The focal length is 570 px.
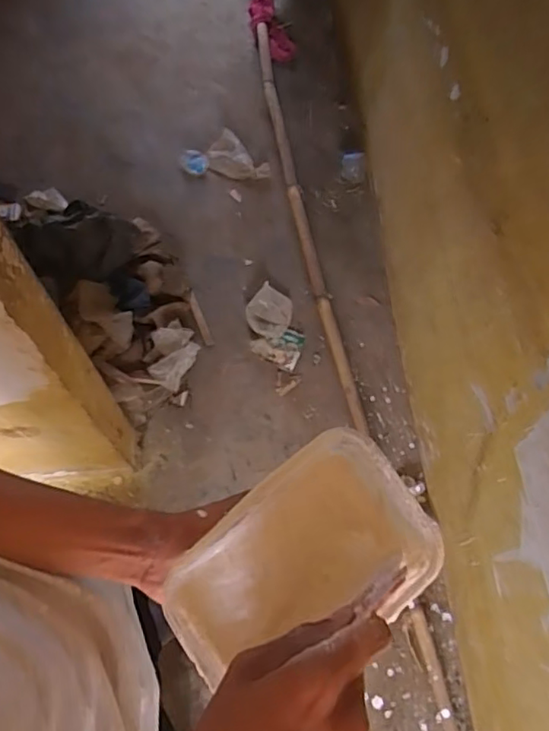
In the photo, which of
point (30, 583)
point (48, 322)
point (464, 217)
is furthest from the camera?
point (464, 217)

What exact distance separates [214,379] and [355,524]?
3.697 feet

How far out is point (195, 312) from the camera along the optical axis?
1.508 meters

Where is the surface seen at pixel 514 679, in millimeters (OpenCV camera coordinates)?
(429, 562, 1050)

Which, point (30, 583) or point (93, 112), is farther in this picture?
point (93, 112)

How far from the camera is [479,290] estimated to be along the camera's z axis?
108.7 centimetres

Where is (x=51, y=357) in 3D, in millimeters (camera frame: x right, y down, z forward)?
(-302, -11, 775)

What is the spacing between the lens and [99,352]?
1.414 metres

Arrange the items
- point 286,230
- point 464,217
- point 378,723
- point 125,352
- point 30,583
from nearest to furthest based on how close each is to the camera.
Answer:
point 30,583, point 464,217, point 378,723, point 125,352, point 286,230

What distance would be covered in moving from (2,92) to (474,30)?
52.33 inches

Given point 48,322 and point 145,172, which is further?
point 145,172

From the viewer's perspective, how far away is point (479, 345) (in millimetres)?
1103

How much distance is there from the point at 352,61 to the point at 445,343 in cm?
97.4

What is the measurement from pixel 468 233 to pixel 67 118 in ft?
4.253

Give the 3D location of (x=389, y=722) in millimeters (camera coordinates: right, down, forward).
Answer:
(245, 759, 1252)

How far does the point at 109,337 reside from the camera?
1406 millimetres

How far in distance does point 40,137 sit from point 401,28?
3.508 ft

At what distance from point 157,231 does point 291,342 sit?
0.481 m

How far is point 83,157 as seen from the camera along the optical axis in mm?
1704

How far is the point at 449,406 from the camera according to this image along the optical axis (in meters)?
1.251

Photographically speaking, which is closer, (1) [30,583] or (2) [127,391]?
(1) [30,583]

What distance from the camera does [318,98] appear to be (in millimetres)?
1839

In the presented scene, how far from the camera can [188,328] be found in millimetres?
1503
